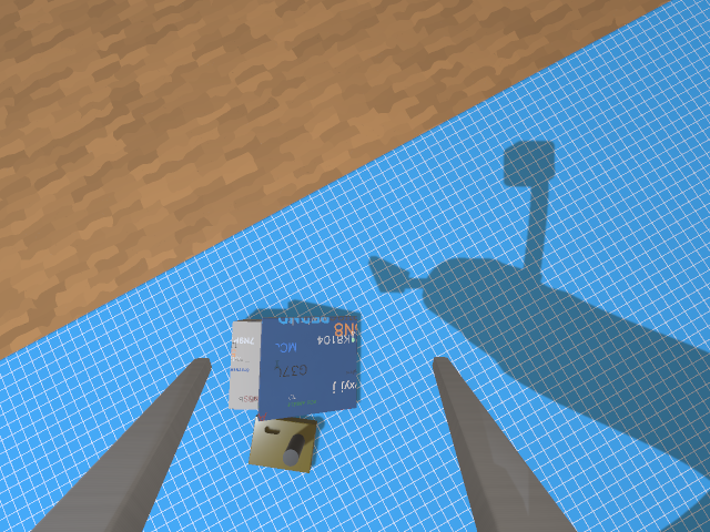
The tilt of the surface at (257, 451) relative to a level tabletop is 0 deg.
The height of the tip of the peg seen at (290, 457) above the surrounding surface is 3.0 centimetres.
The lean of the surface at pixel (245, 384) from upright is 90 deg.
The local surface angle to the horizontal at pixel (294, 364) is 23 deg.
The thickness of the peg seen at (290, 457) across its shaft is 1.4 centimetres.
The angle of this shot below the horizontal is 84 deg.
